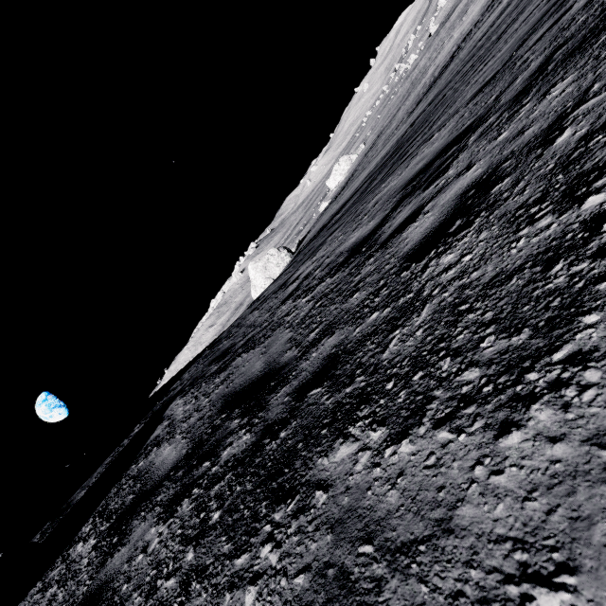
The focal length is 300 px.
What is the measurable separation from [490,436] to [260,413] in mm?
1941

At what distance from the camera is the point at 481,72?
23.5 ft

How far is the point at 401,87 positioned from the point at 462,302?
66212mm

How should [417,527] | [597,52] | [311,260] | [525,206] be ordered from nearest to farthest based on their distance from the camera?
[417,527] < [525,206] < [597,52] < [311,260]

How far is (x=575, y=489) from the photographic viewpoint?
2.01ft

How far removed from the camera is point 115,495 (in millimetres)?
4195

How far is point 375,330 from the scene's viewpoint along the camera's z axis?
1975 millimetres

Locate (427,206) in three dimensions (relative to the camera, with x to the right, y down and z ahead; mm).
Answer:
(1238, -955, 3012)

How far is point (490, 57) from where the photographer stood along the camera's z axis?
7594 mm

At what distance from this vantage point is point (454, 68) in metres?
17.2

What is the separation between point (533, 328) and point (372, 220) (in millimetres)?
4216

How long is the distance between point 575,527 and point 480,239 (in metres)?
1.47

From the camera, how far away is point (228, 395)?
3867 millimetres

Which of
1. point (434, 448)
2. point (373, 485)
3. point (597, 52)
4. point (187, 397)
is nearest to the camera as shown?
point (434, 448)

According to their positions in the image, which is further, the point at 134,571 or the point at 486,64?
the point at 486,64

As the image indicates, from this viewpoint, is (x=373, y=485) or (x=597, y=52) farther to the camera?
(x=597, y=52)

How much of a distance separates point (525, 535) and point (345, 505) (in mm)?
575

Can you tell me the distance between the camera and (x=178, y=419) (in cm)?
491

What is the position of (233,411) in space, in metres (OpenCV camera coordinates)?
(-0.74, 1.16, 3.23)

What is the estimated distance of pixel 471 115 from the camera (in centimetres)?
455

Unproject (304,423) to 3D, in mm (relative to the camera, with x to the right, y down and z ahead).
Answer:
(8, 696, 1748)

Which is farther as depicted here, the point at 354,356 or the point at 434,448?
the point at 354,356

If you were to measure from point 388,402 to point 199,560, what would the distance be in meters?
1.24
